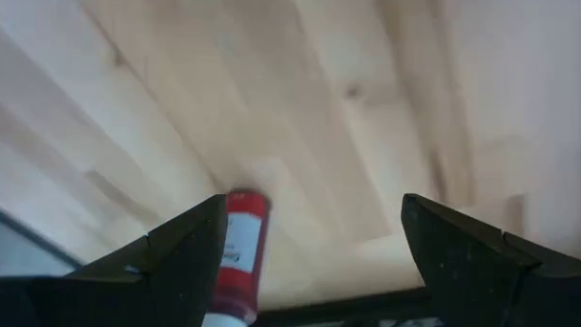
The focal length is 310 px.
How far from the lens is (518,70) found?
14.4 cm

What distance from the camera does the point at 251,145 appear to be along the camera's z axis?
0.612 feet

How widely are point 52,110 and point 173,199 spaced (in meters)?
0.089

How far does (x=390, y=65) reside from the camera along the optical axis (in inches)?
5.83

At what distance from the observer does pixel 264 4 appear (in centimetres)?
13.5

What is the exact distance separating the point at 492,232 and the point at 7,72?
0.758 ft

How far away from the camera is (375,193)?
0.670ft

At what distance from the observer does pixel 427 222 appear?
0.095 m

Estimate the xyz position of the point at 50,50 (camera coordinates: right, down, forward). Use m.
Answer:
(-0.121, -0.057, 0.156)

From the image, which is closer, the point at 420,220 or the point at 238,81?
the point at 420,220

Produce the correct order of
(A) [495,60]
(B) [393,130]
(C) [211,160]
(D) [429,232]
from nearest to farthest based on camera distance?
(D) [429,232], (A) [495,60], (B) [393,130], (C) [211,160]

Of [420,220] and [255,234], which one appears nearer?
[420,220]

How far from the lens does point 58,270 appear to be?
306mm

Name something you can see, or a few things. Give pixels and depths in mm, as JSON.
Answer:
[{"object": "red bottle", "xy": [238, 260], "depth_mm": 173}]

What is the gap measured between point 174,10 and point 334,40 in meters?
0.074

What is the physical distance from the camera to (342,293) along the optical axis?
0.294 m

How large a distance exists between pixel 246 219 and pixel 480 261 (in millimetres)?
141

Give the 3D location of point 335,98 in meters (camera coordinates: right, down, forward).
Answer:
(0.023, -0.034, 0.162)
